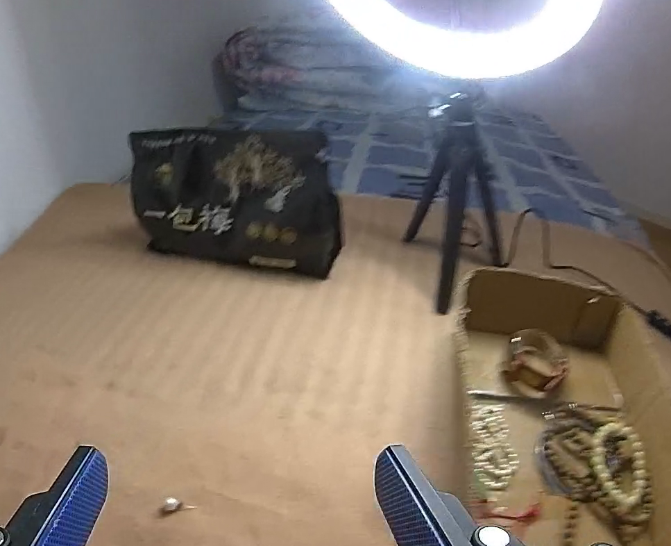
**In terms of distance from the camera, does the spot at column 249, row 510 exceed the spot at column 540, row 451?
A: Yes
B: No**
B

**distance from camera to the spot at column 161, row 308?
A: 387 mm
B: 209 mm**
A

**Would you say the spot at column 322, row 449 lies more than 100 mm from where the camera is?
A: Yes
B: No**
A

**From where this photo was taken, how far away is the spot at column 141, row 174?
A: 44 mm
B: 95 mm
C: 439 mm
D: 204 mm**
C

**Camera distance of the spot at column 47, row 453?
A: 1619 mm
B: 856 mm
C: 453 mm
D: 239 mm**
D

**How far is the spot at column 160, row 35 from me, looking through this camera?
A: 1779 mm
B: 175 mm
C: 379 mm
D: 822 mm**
D

